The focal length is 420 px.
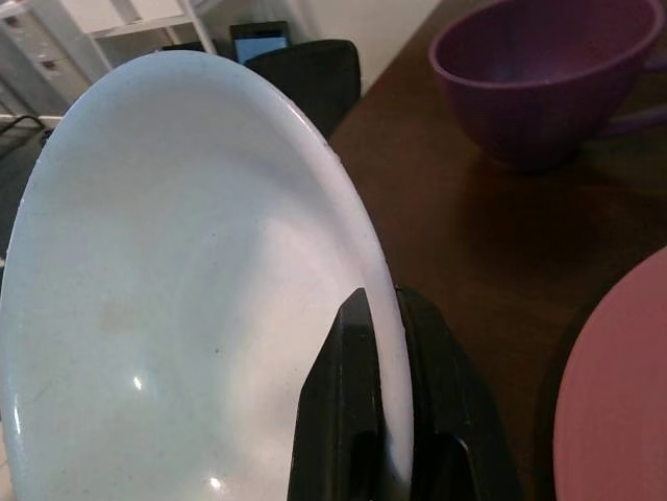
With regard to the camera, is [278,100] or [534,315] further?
[534,315]

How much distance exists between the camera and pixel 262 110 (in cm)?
8.3

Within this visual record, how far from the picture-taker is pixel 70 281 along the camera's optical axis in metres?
0.15

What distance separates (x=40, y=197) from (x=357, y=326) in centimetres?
12.5

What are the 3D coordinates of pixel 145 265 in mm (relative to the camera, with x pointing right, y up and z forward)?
(-69, -8, 156)

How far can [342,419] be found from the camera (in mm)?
63

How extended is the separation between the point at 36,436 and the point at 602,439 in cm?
19.5

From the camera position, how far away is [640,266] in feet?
0.59

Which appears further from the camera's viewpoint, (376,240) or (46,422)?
(46,422)

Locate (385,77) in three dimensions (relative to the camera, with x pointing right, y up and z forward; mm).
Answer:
(44, 144, 366)

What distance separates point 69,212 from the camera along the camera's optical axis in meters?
0.15

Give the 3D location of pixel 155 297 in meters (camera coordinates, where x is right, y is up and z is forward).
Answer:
(-0.066, -0.020, 0.158)

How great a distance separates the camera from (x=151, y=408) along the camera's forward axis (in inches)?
6.03

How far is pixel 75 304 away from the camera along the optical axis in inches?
6.07

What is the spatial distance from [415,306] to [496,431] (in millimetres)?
26

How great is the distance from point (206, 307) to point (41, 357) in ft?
0.21

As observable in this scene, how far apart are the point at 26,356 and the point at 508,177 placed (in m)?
0.25

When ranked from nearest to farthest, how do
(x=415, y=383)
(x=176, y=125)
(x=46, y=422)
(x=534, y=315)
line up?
1. (x=415, y=383)
2. (x=176, y=125)
3. (x=46, y=422)
4. (x=534, y=315)

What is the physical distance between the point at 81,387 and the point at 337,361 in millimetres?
127

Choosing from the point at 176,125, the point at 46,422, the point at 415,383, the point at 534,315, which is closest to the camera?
the point at 415,383

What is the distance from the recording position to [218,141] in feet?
0.38

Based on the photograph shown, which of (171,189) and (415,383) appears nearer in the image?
(415,383)

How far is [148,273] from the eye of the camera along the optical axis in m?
0.16
